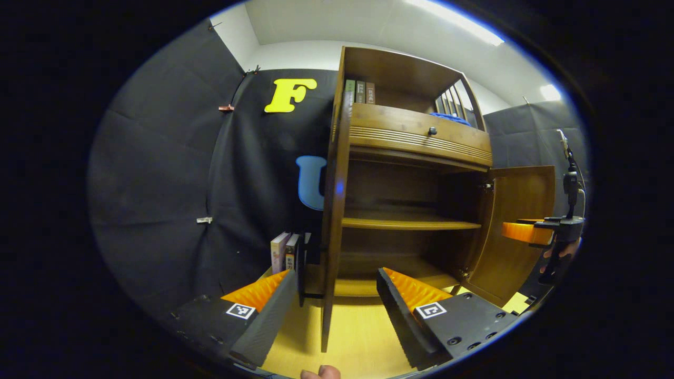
camera to the spot at (x=356, y=106) distance pls
=> roughly 16.8 inches
camera to the spot at (x=342, y=147) distance pls
=> roughly 5.9 inches
camera to the spot at (x=305, y=236) distance pls
=> roughly 26.1 inches
